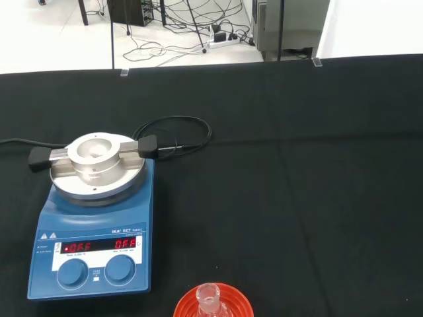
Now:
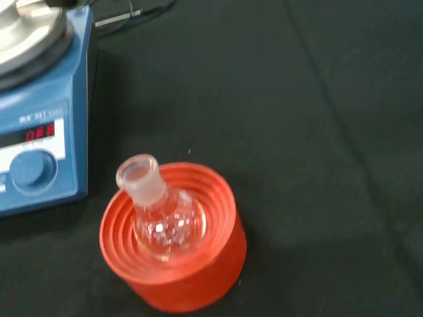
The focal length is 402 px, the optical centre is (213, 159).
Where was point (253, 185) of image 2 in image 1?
[258, 300]
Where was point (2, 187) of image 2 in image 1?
[97, 278]
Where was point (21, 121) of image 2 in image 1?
[113, 232]
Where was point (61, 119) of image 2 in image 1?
[140, 236]
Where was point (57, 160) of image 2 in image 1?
[136, 264]
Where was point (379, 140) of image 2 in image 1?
[336, 282]
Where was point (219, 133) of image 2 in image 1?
[237, 257]
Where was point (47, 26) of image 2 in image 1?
[136, 169]
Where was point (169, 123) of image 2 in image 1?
[203, 243]
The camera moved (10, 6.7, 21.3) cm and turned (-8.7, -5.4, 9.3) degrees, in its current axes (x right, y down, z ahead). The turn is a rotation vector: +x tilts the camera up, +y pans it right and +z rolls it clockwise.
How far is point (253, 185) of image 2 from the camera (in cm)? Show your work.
In image 1: (258, 300)
Lens distortion: small
Corrected for the turn = (258, 300) rotated by (8.7, 5.4, -9.3) degrees = (311, 225)
Parallax in x = 311 - 253 = 58 px
Pixels from centre = 311 - 213 = 98 px
Depth = (focal length * move right - pixels from centre * move ahead) / parallax = (402 * 10 - 98 * 21.3) / 58 = (4020 - 2087.4) / 58 = 1932.6 / 58 = 33.3 cm
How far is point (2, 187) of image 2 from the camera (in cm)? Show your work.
In image 1: (97, 278)
Lens distortion: small
Corrected for the turn = (97, 278) rotated by (8.7, 5.4, -9.3) degrees = (155, 226)
Parallax in x = 155 - 2 = 153 px
Pixels from centre = 155 - 213 = -58 px
Depth = (focal length * move right - pixels from centre * move ahead) / parallax = (402 * 10 - (-58) * 21.3) / 153 = (4020 - (-1235.4)) / 153 = 5255.4 / 153 = 34.3 cm
